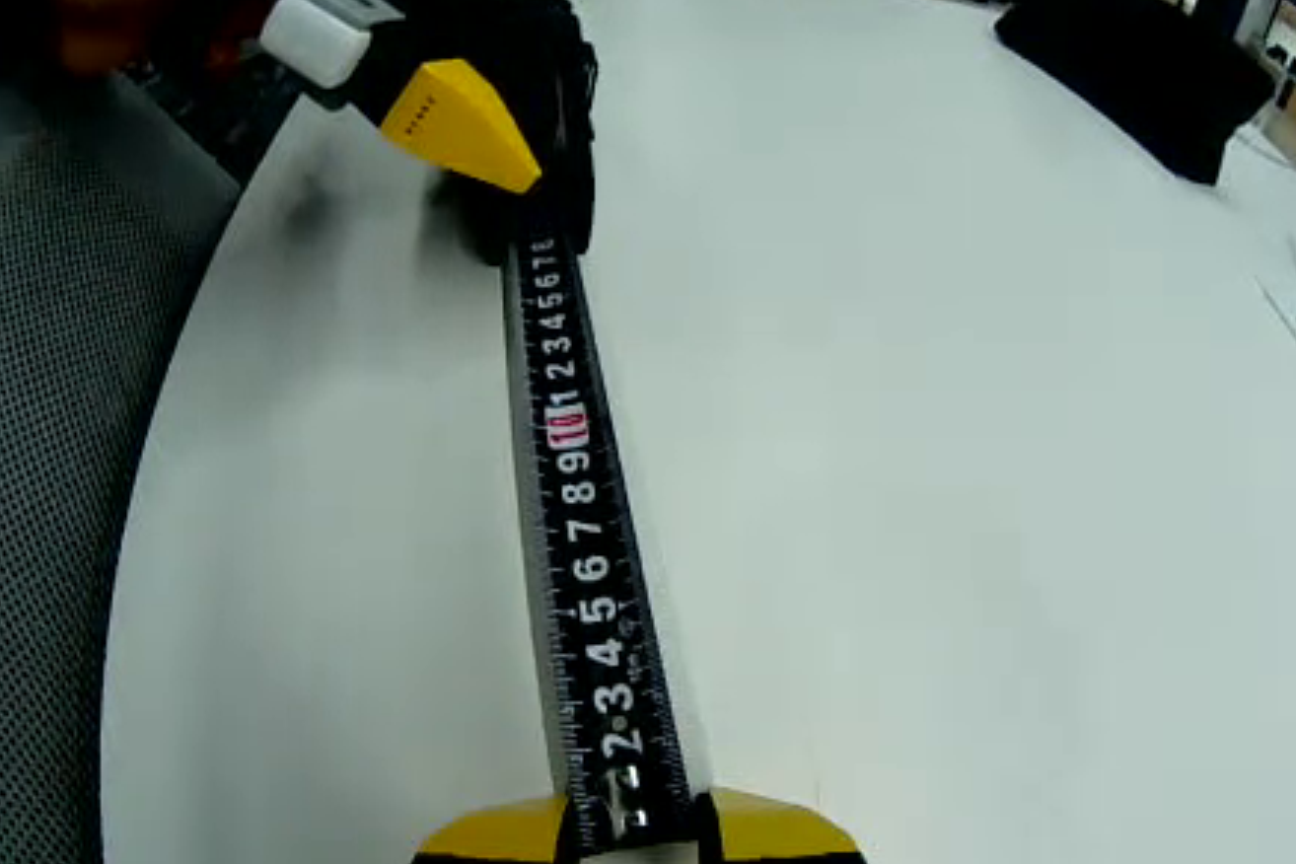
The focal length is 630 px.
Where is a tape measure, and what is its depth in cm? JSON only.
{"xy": [605, 684], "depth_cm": 12.7}
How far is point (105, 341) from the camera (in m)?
0.194
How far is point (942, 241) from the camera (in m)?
0.212
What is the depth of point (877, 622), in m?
0.143
